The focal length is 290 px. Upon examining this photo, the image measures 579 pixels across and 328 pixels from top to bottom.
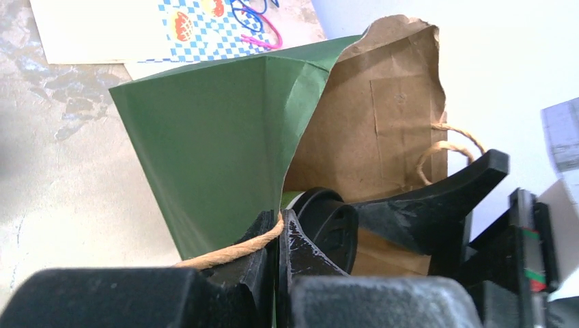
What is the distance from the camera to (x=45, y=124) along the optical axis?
1.131 ft

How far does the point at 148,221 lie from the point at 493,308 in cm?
38.1

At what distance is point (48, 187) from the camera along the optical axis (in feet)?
1.087

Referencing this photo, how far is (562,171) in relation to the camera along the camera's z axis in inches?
4.30

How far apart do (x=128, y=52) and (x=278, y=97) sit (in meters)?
0.397

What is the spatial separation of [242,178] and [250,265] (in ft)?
0.250

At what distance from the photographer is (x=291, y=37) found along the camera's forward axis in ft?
2.089

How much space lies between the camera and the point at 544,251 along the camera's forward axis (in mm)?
130

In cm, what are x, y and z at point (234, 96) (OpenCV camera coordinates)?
(-2.7, -3.2, 13.4)

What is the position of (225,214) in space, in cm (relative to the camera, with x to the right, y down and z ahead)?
(-3.9, 2.8, 17.0)

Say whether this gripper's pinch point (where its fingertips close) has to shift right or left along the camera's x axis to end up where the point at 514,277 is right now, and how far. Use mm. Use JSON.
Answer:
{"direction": "right", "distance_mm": 101}

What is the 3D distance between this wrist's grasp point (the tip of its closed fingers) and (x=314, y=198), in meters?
0.072

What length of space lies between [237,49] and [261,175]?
0.435 meters

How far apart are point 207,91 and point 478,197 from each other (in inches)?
6.74

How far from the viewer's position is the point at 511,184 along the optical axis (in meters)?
0.555

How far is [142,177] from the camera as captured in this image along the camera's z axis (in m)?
0.392

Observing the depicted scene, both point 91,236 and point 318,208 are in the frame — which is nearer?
point 318,208

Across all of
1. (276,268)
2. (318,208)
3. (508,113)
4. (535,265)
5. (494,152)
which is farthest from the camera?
(508,113)

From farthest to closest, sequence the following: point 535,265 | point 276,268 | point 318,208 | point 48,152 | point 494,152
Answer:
point 48,152 → point 318,208 → point 494,152 → point 535,265 → point 276,268

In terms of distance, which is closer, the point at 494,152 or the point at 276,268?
the point at 276,268

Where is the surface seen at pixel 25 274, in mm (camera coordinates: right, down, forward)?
(-279, 112, 302)

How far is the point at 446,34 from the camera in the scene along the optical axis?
566mm

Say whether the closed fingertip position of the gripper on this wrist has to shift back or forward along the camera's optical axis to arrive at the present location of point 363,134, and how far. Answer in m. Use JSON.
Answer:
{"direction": "forward", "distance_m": 0.087}

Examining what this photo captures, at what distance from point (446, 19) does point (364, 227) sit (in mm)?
516

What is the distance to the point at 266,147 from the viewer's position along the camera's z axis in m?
0.132

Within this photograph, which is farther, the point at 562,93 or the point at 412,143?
the point at 562,93

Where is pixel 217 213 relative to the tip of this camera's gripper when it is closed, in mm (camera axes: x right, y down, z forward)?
(-38, 3, 26)
